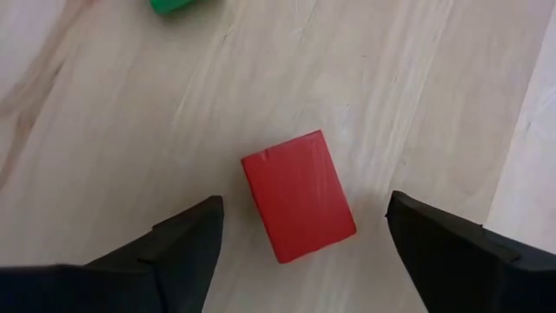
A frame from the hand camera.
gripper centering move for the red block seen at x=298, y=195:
left: 0.2 inches, up: 0.4 inches
